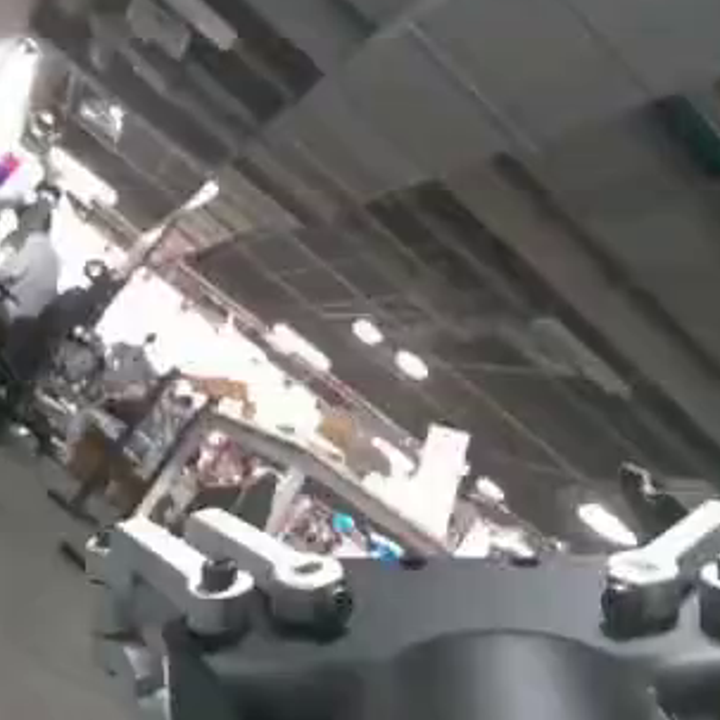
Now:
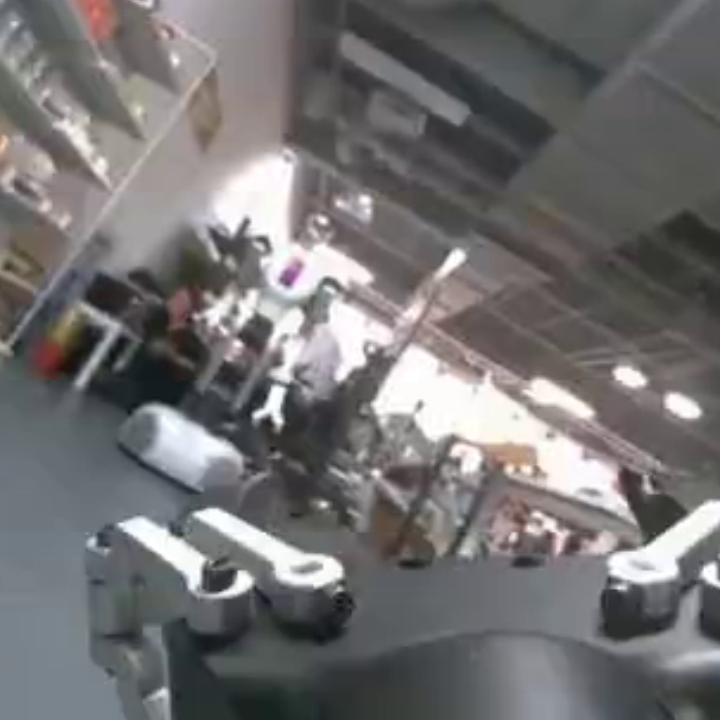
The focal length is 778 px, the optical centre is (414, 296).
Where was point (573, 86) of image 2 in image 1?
[345, 34]
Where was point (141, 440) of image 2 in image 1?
out of view
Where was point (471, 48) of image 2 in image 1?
out of view
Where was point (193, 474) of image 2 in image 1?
out of view
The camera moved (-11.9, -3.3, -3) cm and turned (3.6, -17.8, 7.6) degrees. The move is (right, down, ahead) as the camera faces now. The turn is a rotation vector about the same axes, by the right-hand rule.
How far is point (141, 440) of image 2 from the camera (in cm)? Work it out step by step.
In image 1: out of view, so can't triangulate
Estimated depth ≈ 352.6 cm
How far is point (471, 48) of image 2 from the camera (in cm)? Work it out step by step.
In image 1: out of view, so can't triangulate
Estimated depth ≈ 507.3 cm
